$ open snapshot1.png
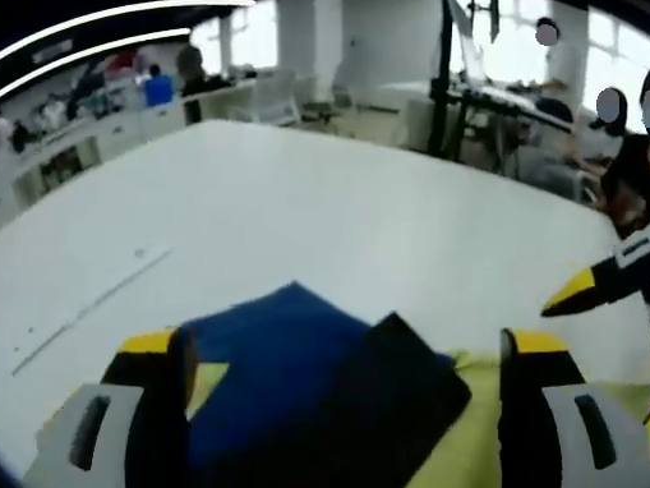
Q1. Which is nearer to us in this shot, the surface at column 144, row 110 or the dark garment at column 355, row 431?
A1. The dark garment at column 355, row 431

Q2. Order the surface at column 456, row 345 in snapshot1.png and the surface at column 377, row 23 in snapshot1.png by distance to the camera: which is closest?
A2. The surface at column 456, row 345 in snapshot1.png

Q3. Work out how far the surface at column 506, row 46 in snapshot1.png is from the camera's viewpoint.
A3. 2.469 m

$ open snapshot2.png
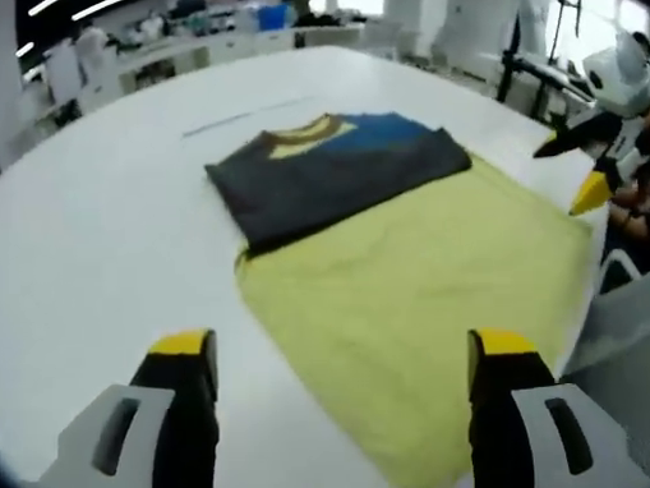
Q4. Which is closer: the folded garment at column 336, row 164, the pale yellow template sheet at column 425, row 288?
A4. The pale yellow template sheet

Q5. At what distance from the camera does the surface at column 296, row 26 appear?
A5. 2.022 m

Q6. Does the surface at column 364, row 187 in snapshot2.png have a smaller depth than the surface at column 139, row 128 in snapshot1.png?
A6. Yes

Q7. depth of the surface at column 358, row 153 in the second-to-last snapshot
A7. 0.503 m

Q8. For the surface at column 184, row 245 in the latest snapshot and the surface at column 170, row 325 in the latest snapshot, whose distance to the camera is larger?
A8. The surface at column 184, row 245 in the latest snapshot

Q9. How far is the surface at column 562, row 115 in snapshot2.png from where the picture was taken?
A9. 1.360 m

